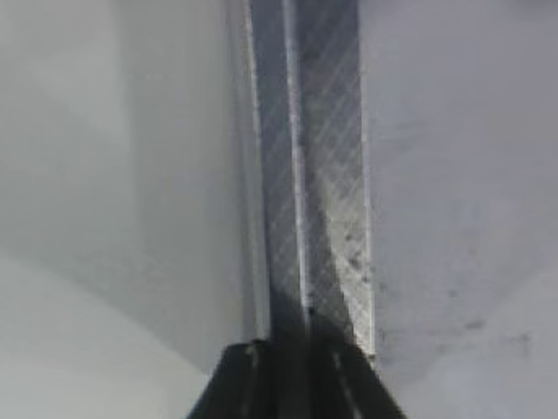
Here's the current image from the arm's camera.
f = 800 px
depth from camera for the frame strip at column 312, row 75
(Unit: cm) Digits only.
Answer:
10.7
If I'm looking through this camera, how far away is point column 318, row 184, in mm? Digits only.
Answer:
111
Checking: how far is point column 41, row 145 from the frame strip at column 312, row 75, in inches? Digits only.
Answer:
1.5
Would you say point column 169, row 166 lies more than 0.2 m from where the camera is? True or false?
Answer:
False
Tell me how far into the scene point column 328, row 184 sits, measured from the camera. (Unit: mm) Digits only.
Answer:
112
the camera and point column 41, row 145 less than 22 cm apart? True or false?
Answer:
True
